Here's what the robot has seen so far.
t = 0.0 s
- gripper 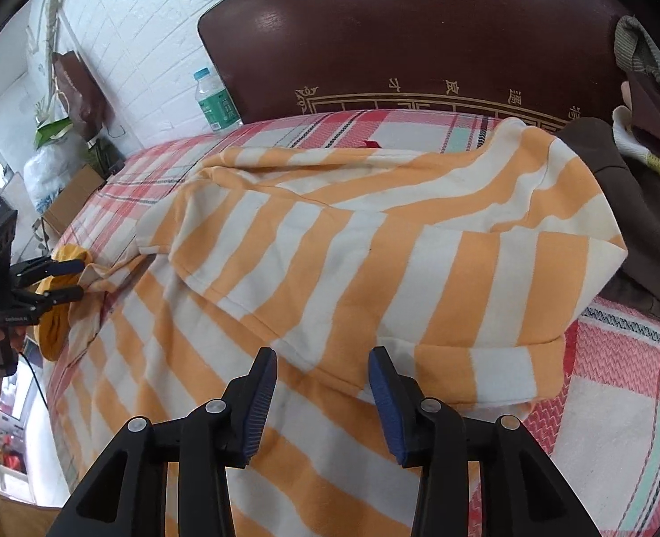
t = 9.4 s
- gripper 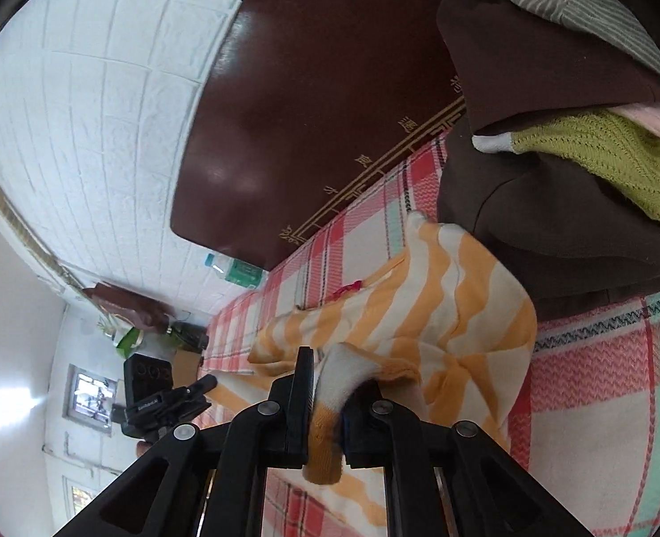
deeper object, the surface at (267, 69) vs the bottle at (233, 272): The bottle at (233, 272).
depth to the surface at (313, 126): 11.2 inches.
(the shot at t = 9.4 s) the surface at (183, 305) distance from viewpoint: 40.9 inches.
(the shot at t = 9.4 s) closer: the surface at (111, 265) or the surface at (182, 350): The surface at (111, 265).
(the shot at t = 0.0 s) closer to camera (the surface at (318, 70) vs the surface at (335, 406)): The surface at (335, 406).
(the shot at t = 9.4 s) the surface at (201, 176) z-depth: 14.5 inches.
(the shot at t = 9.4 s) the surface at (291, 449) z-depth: 2.6 inches.
